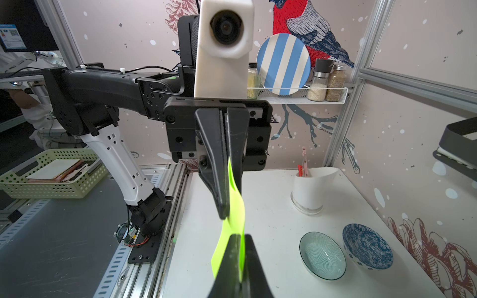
In the photo, is the white cup further right or further left than the paper at (234, 222)?
Answer:
right
Toward the paper at (234, 222): does the translucent teal bowl at (322, 253) go closer to the camera or farther from the camera?
Answer:
closer
Toward the translucent teal bowl at (322, 253) in the image: is the white cup moved up or down?
Answer:
down
Could you check if the paper at (234, 222) is to the left or right of the blue patterned bowl at (368, 249) in this image?
Answer:
left
